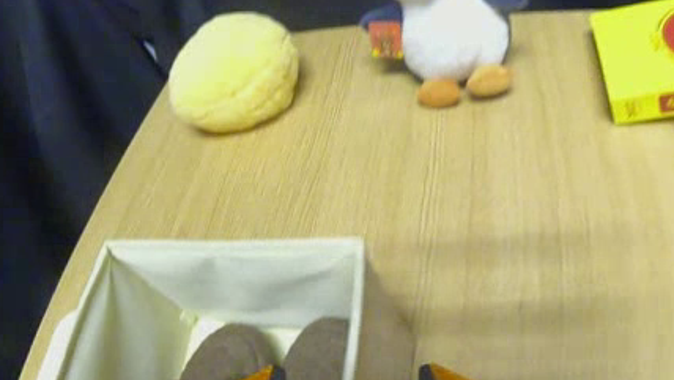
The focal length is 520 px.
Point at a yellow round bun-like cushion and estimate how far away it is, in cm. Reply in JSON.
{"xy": [233, 73], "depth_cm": 58.2}
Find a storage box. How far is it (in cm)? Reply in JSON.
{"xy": [142, 320], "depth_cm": 37.5}
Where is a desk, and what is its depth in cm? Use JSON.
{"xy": [614, 287], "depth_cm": 38.9}
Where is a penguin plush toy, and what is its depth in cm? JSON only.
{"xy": [444, 10], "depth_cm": 53.4}
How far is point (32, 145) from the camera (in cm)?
93.7
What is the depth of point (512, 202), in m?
0.477
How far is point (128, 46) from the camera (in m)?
1.020
